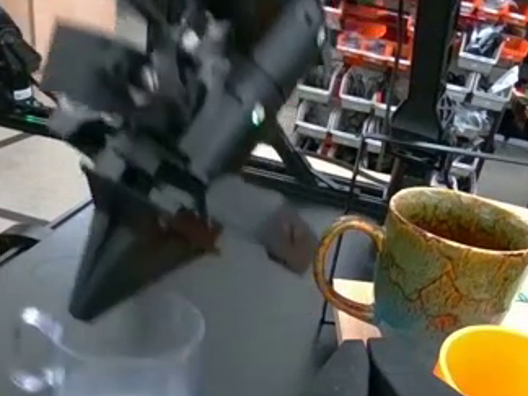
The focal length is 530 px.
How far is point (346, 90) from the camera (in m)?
2.341
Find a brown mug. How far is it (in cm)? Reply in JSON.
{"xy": [448, 276], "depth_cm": 32.2}
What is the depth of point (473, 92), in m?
2.265
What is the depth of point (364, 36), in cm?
229.2
